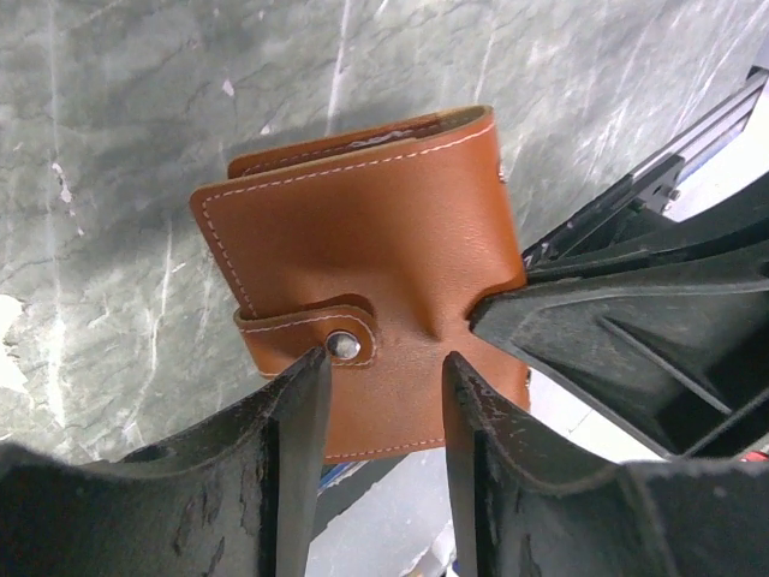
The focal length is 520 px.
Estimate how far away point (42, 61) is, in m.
0.109
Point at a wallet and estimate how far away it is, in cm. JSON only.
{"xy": [356, 222], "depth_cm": 13.1}
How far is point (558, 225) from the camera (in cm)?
35.5
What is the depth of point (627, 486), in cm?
3.3
